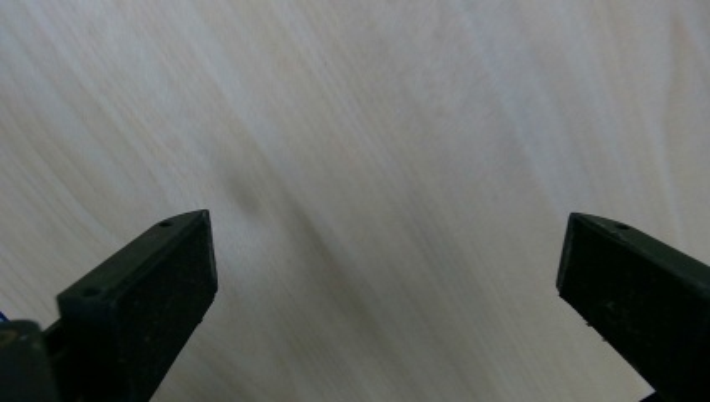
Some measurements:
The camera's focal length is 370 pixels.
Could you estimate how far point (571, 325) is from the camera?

0.154 m

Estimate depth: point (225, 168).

0.125 m

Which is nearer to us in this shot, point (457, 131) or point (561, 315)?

Point (457, 131)

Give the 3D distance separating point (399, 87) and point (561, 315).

0.116 m

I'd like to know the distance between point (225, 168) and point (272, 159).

0.016 m

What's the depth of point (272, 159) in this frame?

0.126 m

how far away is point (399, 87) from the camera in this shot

0.126 m

